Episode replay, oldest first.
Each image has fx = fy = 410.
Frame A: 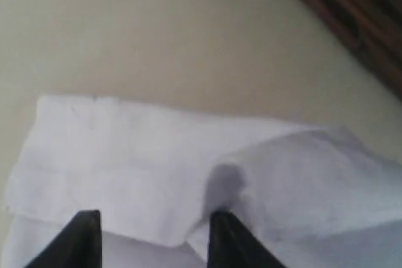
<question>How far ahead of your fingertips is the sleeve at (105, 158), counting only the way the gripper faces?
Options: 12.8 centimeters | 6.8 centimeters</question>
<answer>6.8 centimeters</answer>
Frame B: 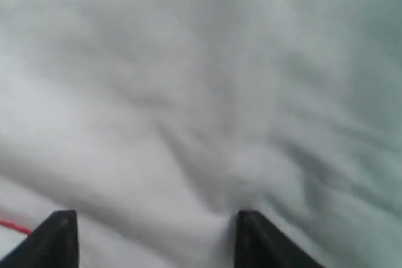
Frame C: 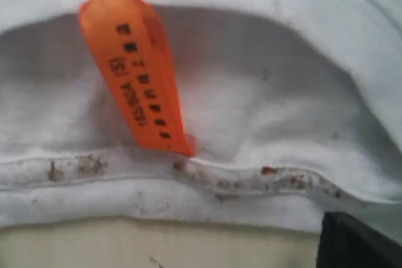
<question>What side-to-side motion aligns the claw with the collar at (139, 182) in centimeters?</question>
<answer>Left 0.6 centimeters</answer>
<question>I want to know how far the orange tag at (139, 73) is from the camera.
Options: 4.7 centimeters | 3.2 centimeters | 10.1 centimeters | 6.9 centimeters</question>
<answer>10.1 centimeters</answer>
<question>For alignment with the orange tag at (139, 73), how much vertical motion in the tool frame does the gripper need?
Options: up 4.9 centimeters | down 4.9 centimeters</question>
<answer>up 4.9 centimeters</answer>
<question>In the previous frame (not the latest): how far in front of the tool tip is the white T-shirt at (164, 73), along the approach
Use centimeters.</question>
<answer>1.3 centimeters</answer>
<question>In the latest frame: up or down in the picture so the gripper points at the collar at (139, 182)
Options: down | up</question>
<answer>up</answer>
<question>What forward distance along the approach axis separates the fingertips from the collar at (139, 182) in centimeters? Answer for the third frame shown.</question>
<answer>1.3 centimeters</answer>
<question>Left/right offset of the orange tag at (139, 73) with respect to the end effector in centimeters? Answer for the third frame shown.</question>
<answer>Left 0.5 centimeters</answer>
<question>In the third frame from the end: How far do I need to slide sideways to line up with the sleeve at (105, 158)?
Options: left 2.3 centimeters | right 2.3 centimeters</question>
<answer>left 2.3 centimeters</answer>
